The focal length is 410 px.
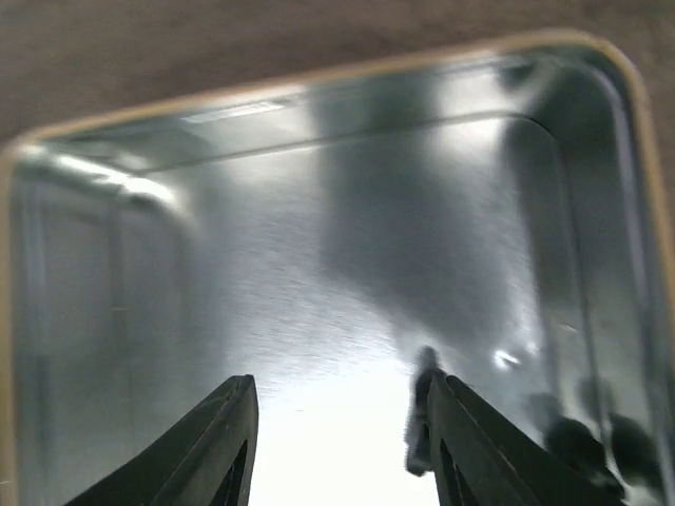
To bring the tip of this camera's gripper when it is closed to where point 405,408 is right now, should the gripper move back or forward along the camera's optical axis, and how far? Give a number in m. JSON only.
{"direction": "forward", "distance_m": 0.058}

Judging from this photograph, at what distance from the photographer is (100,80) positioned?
188mm

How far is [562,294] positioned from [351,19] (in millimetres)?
136

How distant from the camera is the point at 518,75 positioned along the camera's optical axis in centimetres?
11.8

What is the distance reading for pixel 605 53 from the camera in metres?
0.101

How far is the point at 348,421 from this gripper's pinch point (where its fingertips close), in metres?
0.068

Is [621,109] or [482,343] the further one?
[482,343]

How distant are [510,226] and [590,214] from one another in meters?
0.026

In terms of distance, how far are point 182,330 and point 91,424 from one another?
4.6 centimetres

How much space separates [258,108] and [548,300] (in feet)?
0.389

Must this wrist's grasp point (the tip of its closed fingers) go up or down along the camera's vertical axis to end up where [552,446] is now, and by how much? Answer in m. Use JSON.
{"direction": "down", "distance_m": 0.033}

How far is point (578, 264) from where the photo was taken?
0.146m

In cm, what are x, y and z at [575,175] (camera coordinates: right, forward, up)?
(8.2, 14.0, 2.7)

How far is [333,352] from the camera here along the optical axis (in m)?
0.159

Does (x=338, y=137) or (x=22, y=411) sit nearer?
(x=22, y=411)

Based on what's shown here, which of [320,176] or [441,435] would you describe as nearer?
[441,435]

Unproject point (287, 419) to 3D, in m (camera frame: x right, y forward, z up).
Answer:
(-0.019, 0.161, -0.065)

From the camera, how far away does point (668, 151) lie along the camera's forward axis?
0.145 m

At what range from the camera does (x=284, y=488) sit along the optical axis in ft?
0.524

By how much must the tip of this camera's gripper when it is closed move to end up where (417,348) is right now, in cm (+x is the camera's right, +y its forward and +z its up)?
(2.9, 5.8, -0.1)

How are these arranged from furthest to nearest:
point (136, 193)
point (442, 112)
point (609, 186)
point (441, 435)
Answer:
point (136, 193) > point (442, 112) > point (609, 186) > point (441, 435)

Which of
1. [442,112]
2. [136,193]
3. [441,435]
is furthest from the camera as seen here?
[136,193]

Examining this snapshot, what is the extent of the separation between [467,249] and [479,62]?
2.60 inches

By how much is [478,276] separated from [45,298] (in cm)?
14.9

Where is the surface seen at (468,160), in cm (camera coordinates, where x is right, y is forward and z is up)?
(5.0, 15.4, 3.5)

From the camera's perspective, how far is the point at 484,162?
0.153m

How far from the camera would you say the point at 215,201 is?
0.171m
